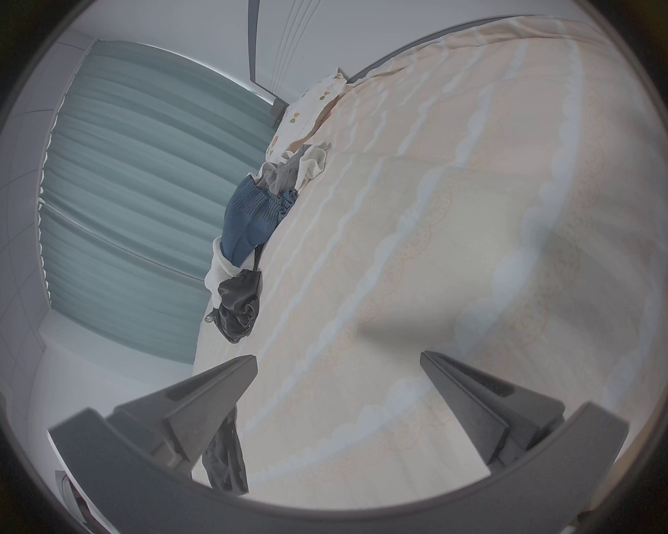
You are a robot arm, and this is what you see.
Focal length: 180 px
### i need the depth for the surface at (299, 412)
0.141 m

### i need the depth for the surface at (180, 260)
1.395 m

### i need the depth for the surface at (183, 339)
1.799 m

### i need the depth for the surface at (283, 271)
0.281 m

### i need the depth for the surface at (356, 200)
0.192 m

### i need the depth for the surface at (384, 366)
0.102 m

